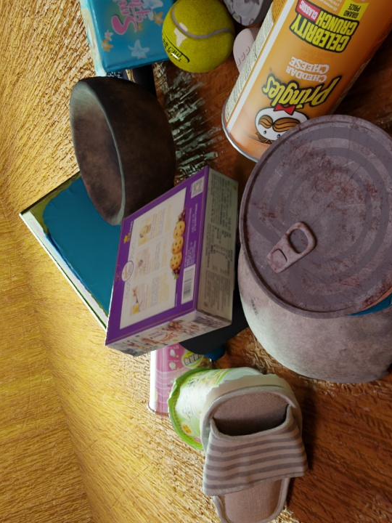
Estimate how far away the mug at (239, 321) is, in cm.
67.1
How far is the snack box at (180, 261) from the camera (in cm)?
62.9
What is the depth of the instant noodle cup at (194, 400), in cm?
76.2
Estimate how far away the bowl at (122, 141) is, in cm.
73.8
